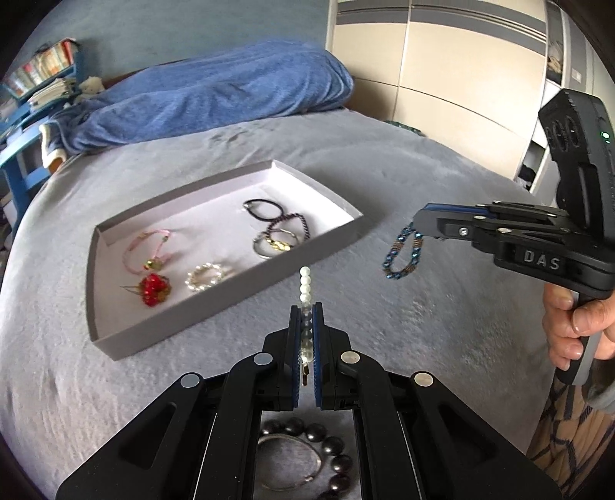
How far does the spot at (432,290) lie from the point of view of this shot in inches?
8.9
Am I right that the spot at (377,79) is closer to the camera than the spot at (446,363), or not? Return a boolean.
false
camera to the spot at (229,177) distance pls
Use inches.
12.7
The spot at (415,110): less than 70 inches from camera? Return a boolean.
true
